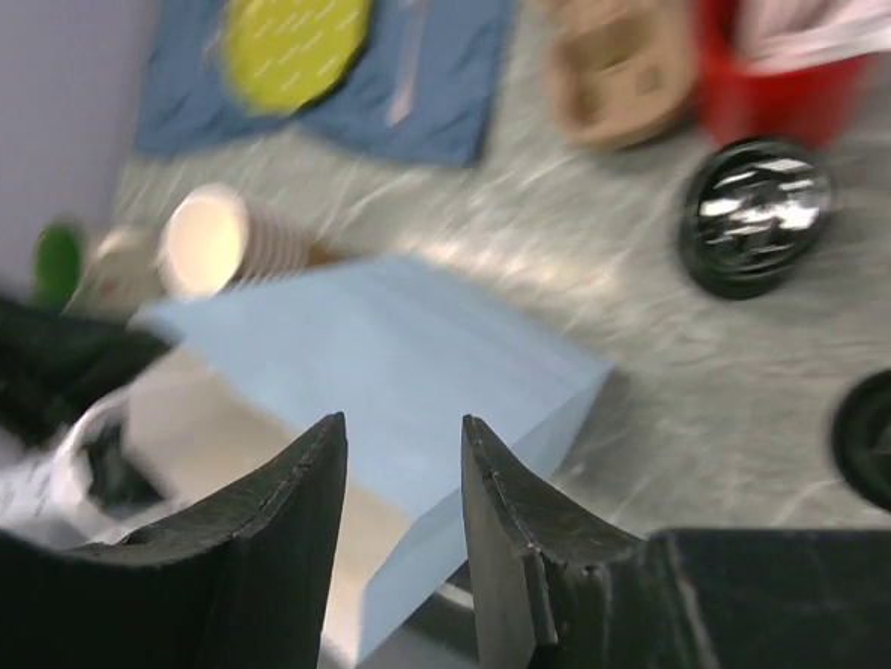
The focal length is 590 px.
- the pale blue paper bag at (x=388, y=342) L/R of the gripper: Left
- fingertip-to-black lid at (x=759, y=202) lateral offset: 21.6 cm right
- fingertips → the brown cup carrier at (x=618, y=78): 44.3 cm
- TCP lateral offset to the red container at (x=809, y=104): 24.2 cm right
